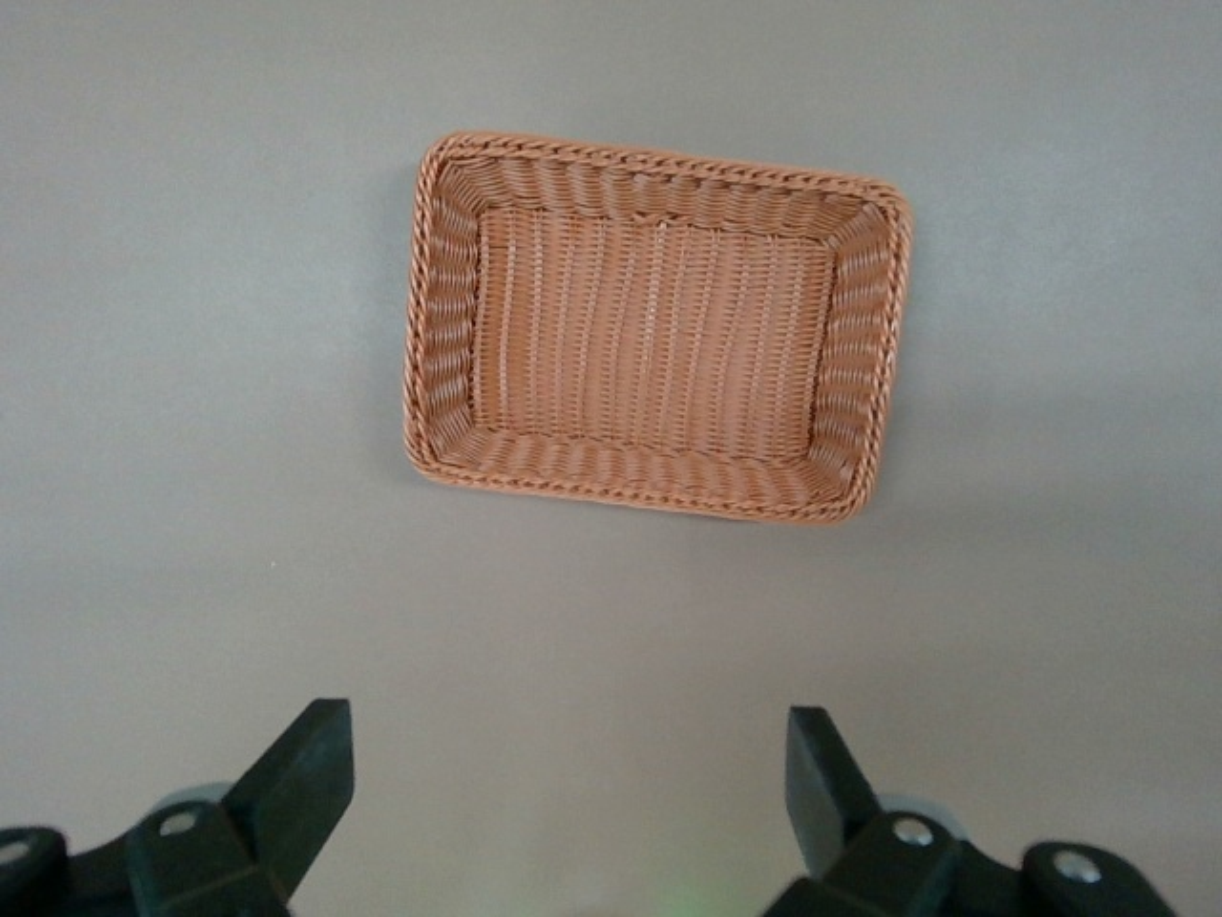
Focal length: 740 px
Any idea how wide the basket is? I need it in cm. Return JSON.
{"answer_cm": 21.8}
